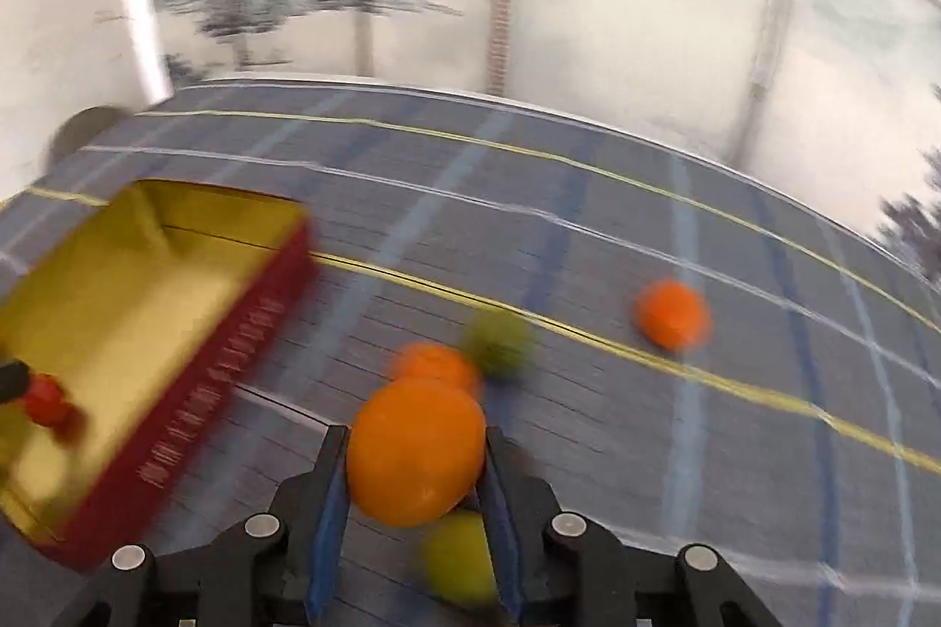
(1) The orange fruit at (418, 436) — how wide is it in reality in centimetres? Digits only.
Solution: 3.2
